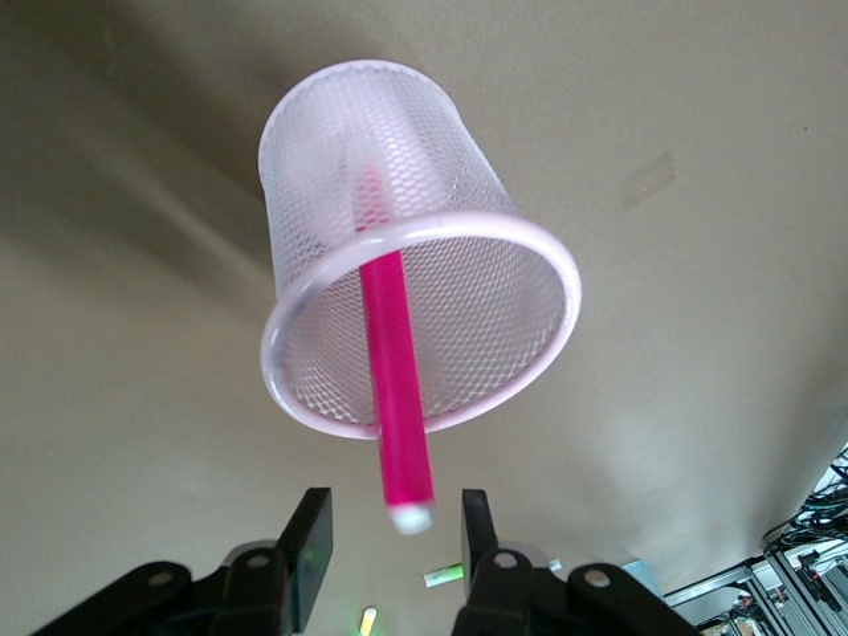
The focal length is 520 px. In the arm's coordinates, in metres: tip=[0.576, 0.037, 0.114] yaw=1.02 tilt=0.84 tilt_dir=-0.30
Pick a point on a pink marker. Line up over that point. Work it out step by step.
Pink marker: pixel (391, 359)
Spot straight below the gripper: (332, 265)
Error right in the picture ≈ 0.010 m
Error up in the picture ≈ 0.032 m, ignoring height (the point only appears below the landing spot because of the viewpoint)
Picture right, in the arm's axes = (cos(yaw), sin(yaw)) = (cos(1.02), sin(1.02)) = (0.523, 0.852)
Picture up, in the arm's axes = (-sin(yaw), cos(yaw)) = (-0.852, 0.523)
Move = error right * picture right + error up * picture up = 0.010 * (0.523, 0.852) + 0.032 * (-0.852, 0.523) = (-0.022, 0.025) m
New position = tip + move = (0.576, 0.037) + (-0.022, 0.025) = (0.554, 0.062) m
Length of the move = sqrt((-0.022)^2 + 0.025^2) = 0.033 m
Already lined up (within 0.02 m)? 0.033 >= 0.02, so no
